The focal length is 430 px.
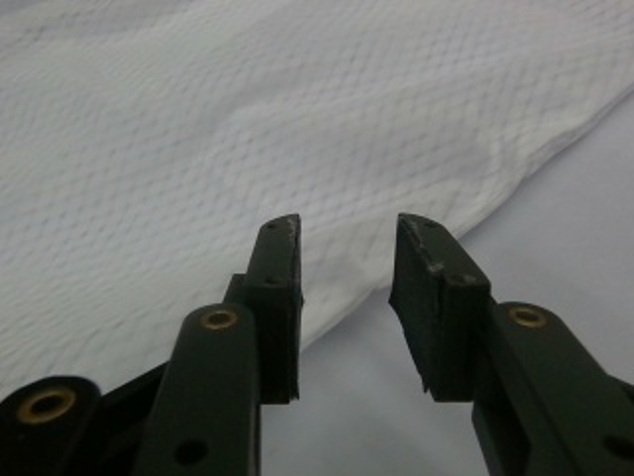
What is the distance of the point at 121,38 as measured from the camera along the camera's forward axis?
0.257 meters

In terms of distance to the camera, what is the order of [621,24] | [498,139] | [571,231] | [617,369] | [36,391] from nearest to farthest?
[36,391] < [617,369] < [571,231] < [498,139] < [621,24]

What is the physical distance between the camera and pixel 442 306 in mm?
73

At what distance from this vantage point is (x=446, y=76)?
0.634 ft

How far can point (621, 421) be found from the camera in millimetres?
50

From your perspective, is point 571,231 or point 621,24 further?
point 621,24

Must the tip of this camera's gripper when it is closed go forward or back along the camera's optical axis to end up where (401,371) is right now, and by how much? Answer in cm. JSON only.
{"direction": "forward", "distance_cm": 2.6}

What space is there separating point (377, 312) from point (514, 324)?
0.077 meters

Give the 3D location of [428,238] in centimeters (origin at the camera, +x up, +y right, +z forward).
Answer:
(0.0, 2.3, 8.9)

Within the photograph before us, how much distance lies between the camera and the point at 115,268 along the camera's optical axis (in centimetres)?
17.7

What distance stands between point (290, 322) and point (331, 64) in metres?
0.165

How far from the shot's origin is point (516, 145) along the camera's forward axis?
0.558ft

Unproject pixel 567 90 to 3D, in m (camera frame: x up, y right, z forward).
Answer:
(0.062, 0.105, 0.178)

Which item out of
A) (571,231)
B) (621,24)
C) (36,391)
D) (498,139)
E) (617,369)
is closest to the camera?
(36,391)

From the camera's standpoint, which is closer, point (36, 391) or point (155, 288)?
point (36, 391)

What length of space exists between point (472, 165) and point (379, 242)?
0.165ft

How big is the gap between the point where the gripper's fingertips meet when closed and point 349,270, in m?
0.038

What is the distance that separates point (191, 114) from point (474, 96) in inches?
5.14

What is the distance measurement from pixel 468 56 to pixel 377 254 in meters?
0.112

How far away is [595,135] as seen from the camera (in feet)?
0.558

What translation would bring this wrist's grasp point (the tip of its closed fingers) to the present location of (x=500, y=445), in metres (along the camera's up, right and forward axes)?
(-0.024, 0.017, -0.049)

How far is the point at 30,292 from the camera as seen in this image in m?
0.175

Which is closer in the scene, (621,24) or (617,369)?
(617,369)

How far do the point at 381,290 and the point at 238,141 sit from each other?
9.5cm

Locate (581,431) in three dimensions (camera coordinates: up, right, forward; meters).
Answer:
(-0.022, 0.030, 0.048)

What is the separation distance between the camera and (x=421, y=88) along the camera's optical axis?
191 mm

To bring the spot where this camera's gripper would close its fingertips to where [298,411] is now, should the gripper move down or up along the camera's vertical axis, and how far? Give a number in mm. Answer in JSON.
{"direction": "down", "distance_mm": 49}
